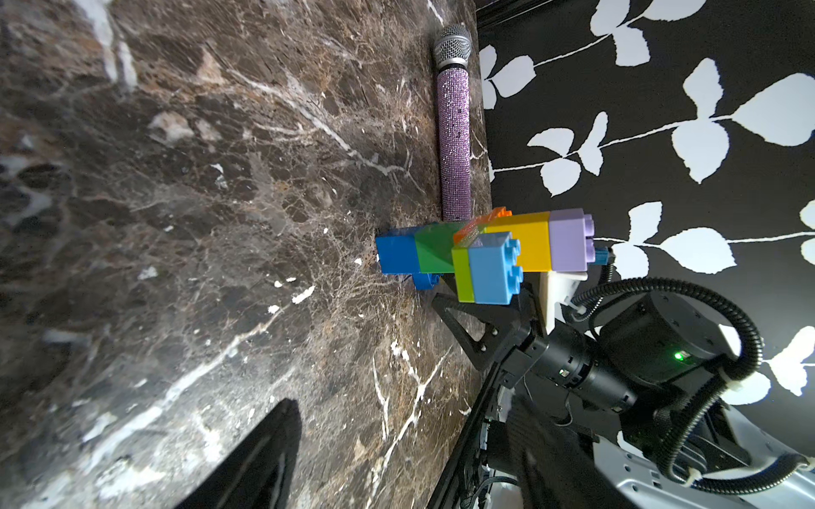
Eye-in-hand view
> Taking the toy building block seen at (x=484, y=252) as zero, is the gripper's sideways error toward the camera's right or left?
Left
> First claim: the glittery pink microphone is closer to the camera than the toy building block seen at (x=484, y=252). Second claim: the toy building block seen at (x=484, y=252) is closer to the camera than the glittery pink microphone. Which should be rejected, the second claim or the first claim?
The first claim
